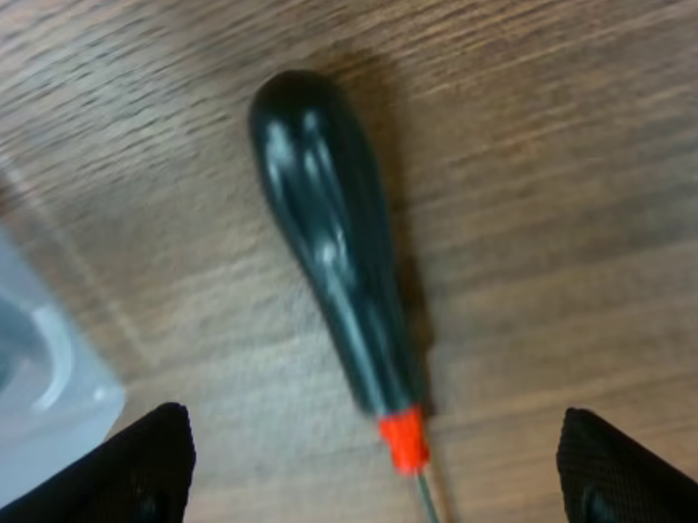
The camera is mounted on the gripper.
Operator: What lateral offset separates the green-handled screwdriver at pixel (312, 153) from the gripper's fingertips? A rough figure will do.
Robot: Left 0.01 m
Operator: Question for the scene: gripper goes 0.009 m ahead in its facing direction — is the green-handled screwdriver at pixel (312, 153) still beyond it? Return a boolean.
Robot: True
